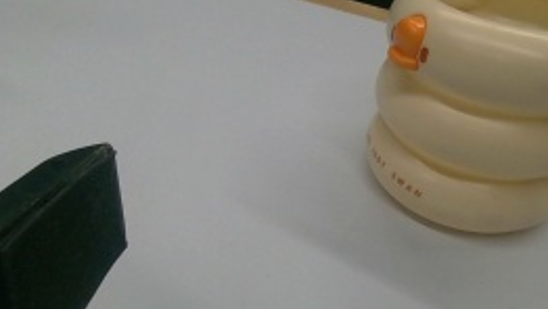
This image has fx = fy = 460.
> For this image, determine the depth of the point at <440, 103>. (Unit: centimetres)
18.0 centimetres
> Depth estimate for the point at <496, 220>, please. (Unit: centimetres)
19.3 centimetres
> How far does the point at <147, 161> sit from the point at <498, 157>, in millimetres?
174 millimetres
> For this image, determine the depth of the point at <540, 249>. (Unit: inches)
8.0 inches
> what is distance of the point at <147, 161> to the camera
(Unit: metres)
0.249 metres
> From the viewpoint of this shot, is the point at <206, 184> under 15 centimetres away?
no
